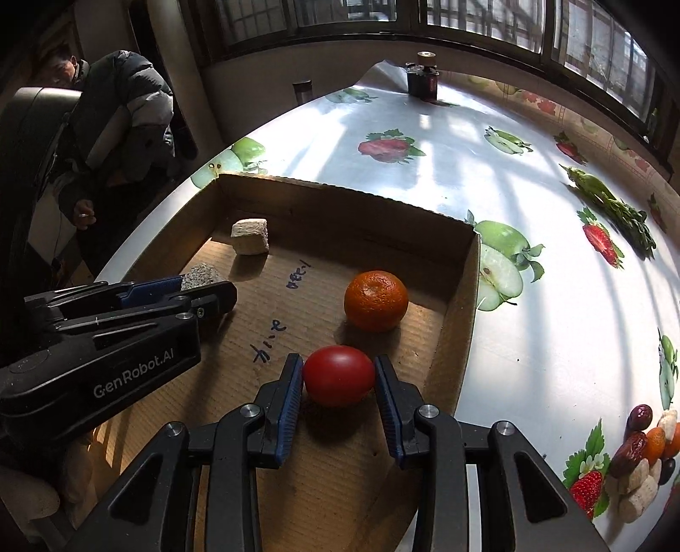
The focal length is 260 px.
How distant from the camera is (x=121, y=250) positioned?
174 mm

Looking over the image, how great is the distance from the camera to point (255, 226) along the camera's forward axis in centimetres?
16.3

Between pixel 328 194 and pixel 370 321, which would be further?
pixel 328 194

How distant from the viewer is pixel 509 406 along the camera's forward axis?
11.2 cm

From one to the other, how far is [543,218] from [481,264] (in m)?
0.109

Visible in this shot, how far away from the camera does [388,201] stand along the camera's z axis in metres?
0.147

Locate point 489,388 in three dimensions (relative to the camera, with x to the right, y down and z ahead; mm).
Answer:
(85, 53, 120)

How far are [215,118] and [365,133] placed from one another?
5.848 ft

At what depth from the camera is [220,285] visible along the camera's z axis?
13.7 cm

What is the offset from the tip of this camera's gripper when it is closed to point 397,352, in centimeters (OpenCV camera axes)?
(3.2, -0.4, 0.7)

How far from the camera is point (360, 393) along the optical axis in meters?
0.105

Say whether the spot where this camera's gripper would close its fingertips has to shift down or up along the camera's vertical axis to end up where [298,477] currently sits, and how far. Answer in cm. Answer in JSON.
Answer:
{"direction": "down", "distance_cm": 5.4}

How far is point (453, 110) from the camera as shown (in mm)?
329

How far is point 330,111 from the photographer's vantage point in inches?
12.44

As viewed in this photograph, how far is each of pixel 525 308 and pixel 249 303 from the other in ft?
0.600

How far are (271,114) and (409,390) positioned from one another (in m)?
1.703

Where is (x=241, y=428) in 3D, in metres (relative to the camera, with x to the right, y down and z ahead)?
(-0.029, 0.041, 0.068)

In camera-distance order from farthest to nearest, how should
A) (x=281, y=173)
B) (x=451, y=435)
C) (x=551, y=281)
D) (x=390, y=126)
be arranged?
(x=390, y=126) → (x=281, y=173) → (x=551, y=281) → (x=451, y=435)

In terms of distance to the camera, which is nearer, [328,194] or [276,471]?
[276,471]

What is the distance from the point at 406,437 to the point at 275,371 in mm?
87

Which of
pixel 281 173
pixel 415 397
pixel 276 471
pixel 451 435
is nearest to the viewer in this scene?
pixel 451 435

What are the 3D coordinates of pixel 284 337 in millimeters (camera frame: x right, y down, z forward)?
(-29, 25, 145)

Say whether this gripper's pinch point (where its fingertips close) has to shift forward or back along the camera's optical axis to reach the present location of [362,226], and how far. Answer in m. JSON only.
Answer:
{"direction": "forward", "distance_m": 0.037}

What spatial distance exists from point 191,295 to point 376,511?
14.1cm

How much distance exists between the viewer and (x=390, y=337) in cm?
14.1

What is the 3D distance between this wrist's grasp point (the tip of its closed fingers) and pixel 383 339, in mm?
29

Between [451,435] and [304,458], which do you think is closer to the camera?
[451,435]
